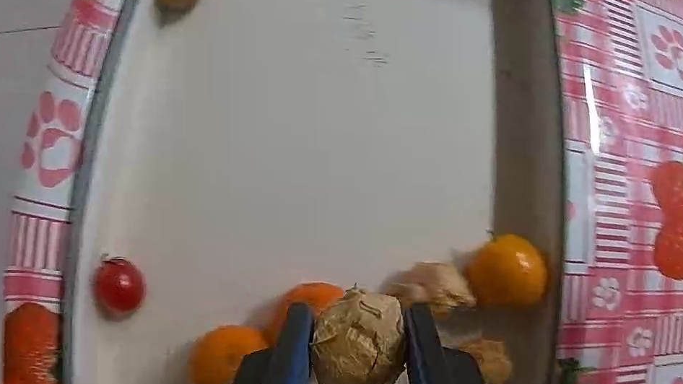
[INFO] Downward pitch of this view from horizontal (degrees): 79
